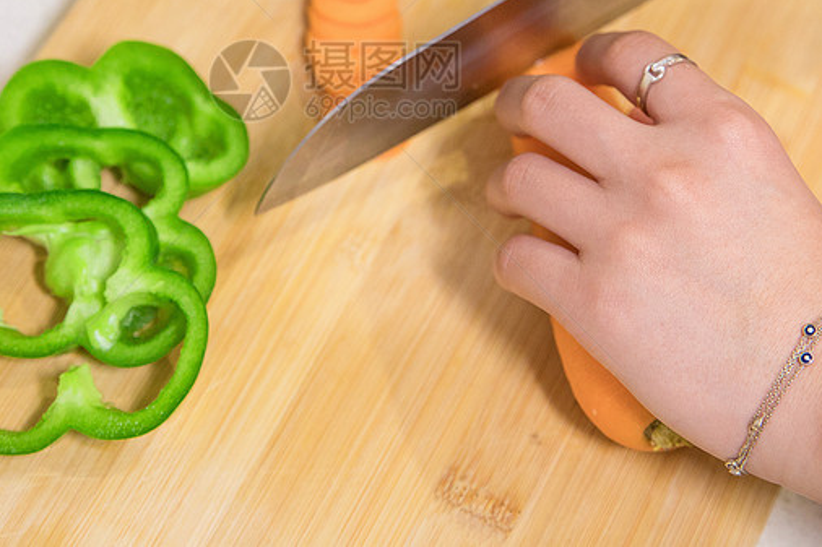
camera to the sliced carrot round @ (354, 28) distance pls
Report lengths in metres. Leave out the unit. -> 0.563
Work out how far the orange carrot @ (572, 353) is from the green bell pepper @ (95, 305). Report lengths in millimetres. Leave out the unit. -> 133
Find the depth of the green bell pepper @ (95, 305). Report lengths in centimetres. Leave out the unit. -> 51.6
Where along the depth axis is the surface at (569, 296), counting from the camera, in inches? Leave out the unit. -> 19.6
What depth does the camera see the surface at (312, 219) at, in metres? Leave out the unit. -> 0.548
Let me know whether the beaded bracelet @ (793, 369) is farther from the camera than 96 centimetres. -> Nope
